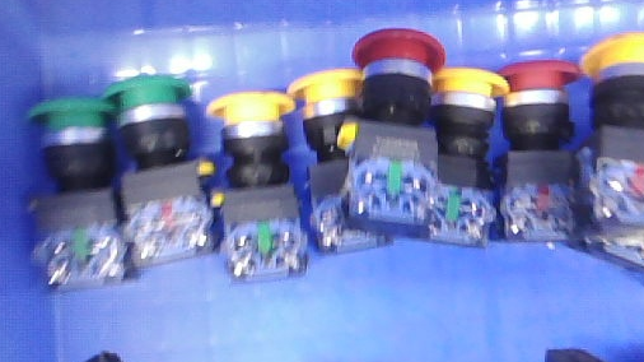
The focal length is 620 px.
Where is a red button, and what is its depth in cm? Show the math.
Location: (409, 43)
Edge pixels: (354, 46), (444, 51)
Span in the image = sqrt((444 - 354)^2 + (51 - 46)^2) = 90 px
Real span ≈ 3.6 cm
Distance = focal length * real span / span in the image = 620 * 3.6 / 90 = 24.8 cm
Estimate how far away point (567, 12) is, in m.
0.303
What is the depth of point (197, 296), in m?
0.287
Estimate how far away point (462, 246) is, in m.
0.294
